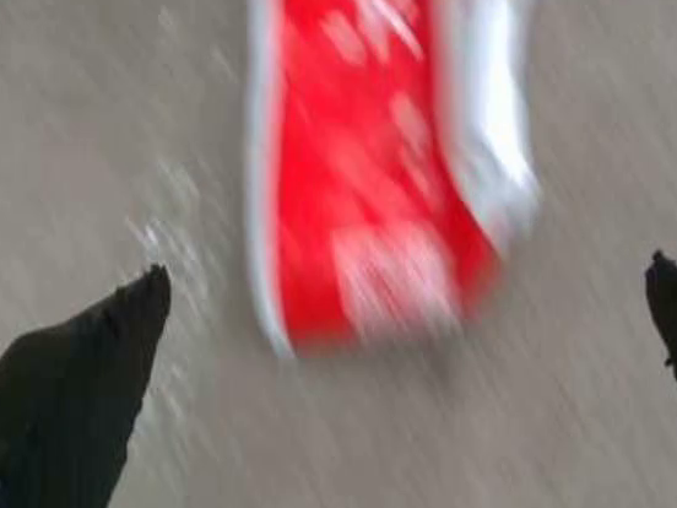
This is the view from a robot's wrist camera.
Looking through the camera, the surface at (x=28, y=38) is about 23.5 centimeters away.
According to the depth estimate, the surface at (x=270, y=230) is 21.1 centimeters from the camera.
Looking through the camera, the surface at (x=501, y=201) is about 20.2 centimeters away.
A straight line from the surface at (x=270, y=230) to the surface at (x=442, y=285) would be 6.2 centimeters long.
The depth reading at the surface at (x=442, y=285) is 20.7 centimeters.
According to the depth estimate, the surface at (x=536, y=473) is 21.8 centimeters from the camera.
